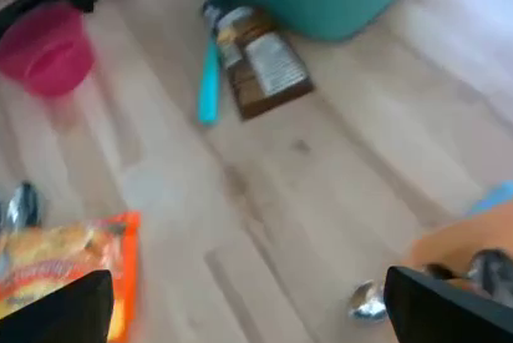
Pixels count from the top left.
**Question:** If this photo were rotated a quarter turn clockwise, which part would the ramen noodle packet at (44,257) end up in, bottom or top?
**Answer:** top

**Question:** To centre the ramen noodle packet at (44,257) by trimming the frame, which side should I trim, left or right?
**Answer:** right

